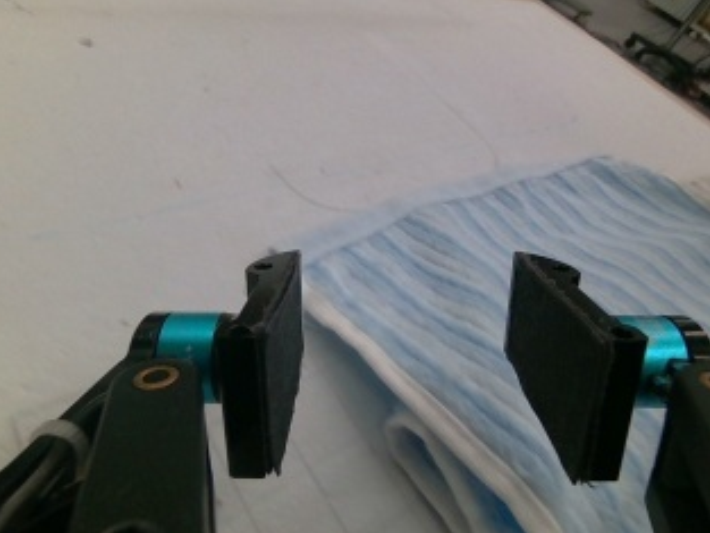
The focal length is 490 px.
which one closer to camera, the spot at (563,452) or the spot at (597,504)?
spot at (563,452)

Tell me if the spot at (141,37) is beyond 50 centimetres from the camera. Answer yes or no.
No.

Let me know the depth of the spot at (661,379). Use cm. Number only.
7.3

